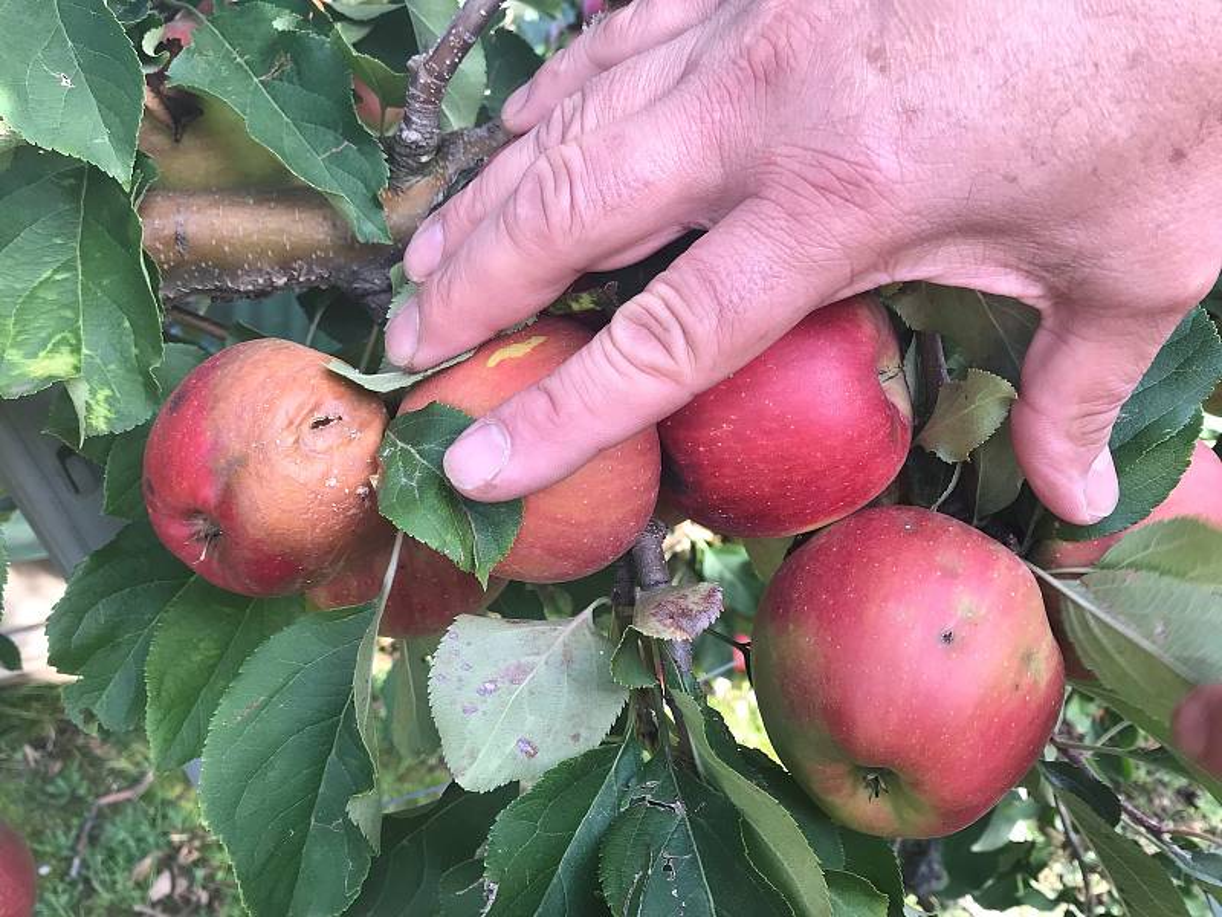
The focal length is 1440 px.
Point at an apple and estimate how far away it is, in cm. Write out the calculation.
Position in the image: (905, 671)
Edges: (868, 509), (944, 833)
Apparent size = sqrt((944 - 868)^2 + (833 - 509)^2) = 333 px
True size ≈ 7.5 cm
Depth = focal length * true size / apparent size = 1440 * 7.5 / 333 = 32.4 cm
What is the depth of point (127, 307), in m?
0.32
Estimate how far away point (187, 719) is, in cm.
37.1
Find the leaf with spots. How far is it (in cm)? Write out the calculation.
Position in the image: (521, 696)
Edges: (437, 729), (610, 661)
Apparent size = sqrt((610 - 437)^2 + (729 - 661)^2) = 186 px
True size ≈ 4.2 cm
Depth = focal length * true size / apparent size = 1440 * 4.2 / 186 = 32.5 cm
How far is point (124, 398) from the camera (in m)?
0.32
